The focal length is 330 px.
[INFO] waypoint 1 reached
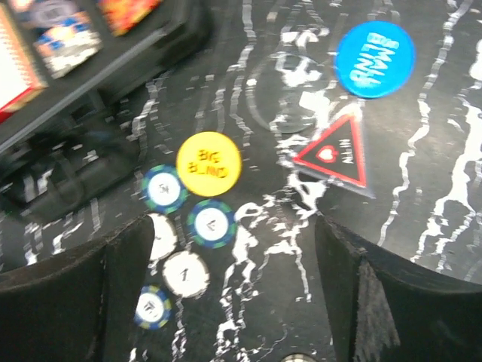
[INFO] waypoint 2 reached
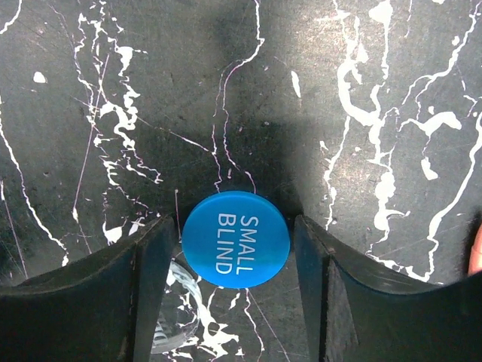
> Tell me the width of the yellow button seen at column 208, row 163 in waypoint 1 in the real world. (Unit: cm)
Roughly 5.2 cm.
